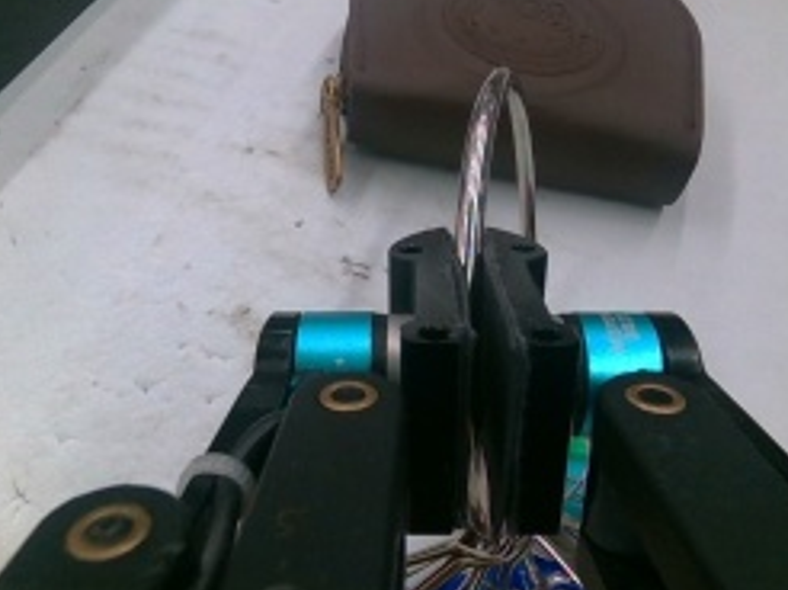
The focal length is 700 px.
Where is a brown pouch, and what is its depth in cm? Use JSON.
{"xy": [462, 8], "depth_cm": 20.6}
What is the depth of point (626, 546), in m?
0.07
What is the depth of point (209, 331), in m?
0.17
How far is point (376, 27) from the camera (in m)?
0.20
